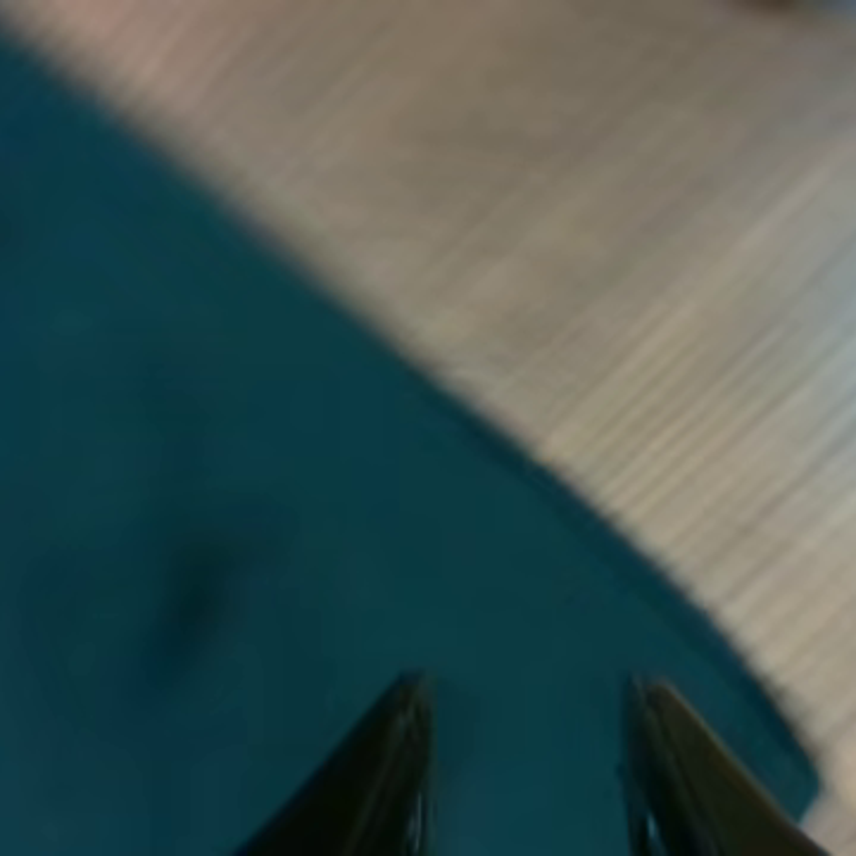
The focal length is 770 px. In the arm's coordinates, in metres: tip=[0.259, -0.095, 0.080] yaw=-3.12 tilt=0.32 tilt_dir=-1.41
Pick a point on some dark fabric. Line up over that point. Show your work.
Dark fabric: at (158, 519)
Where the gripper would land: (563, 527)
Offset right in the image ~ -0.100 m
Offset up in the image ~ 0.000 m
Image right, in the arm's axes = (cos(yaw), sin(yaw)) = (cos(-3.12), sin(-3.12)) = (-1.000, -0.022)
Image up, in the arm's axes = (-sin(yaw), cos(yaw)) = (0.022, -1.000)
Move = offset right * image right + offset up * image up = -0.100 * (-1.000, -0.022) + 0.000 * (0.022, -1.000) = (0.100, 0.002) m
Goal = tip + move = (0.259, -0.095) + (0.100, 0.002) = (0.359, -0.093) m
Length of the move = sqrt(0.100**2 + 0.002**2) = 0.100 m
Lined up to begin with (within 0.02 m)? 0.100 >= 0.02, so no
